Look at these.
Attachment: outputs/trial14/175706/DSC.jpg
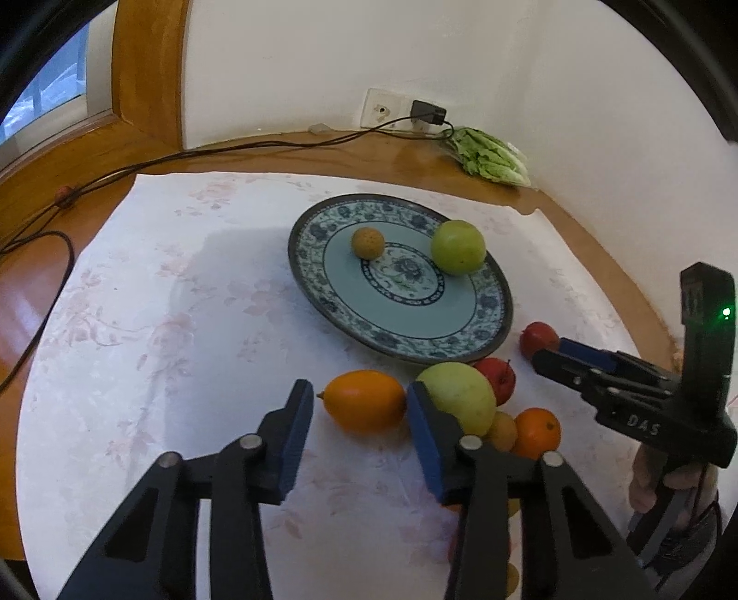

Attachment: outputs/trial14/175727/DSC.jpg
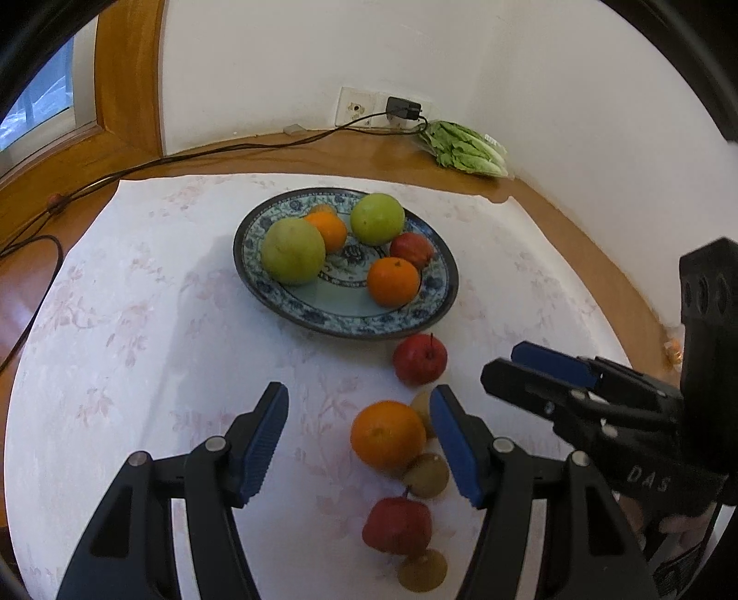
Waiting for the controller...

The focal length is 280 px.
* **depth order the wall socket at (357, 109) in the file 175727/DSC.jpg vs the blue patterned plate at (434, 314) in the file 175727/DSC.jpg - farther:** the wall socket
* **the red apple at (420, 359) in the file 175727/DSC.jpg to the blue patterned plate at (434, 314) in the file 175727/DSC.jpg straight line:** 46 mm
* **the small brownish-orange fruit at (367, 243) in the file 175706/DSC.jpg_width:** 24 mm
